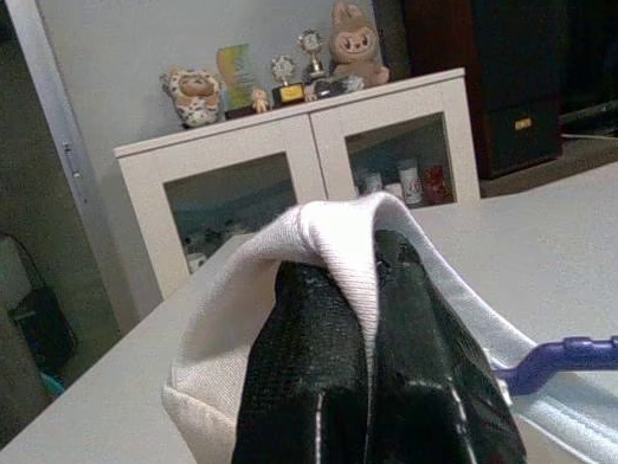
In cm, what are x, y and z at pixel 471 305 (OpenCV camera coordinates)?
(3.7, 1.7, 11.1)

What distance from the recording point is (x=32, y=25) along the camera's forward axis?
113.3 centimetres

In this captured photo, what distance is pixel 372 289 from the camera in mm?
69

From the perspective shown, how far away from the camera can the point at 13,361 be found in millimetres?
1057

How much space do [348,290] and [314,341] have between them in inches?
0.41

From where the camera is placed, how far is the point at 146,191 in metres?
0.88

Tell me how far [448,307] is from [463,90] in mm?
1075

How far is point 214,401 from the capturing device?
0.11 meters

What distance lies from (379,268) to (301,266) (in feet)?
0.04

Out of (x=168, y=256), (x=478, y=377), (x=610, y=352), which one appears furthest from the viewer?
(x=168, y=256)

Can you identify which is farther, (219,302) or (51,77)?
(51,77)

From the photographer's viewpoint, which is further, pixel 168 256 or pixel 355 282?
pixel 168 256

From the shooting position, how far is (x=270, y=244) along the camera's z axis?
0.08 meters

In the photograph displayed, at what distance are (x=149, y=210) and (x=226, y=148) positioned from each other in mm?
182

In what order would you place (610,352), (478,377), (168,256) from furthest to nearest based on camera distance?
(168,256), (610,352), (478,377)

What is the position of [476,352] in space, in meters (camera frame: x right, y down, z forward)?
(0.023, 0.017, 0.067)

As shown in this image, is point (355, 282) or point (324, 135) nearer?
point (355, 282)

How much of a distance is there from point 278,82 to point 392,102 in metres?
0.36

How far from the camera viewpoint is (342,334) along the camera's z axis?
64 millimetres

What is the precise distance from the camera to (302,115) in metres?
0.95

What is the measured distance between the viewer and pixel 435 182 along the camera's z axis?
1.14 meters

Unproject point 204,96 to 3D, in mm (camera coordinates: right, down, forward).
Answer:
(-259, -334, 1183)

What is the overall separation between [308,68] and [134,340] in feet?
3.16
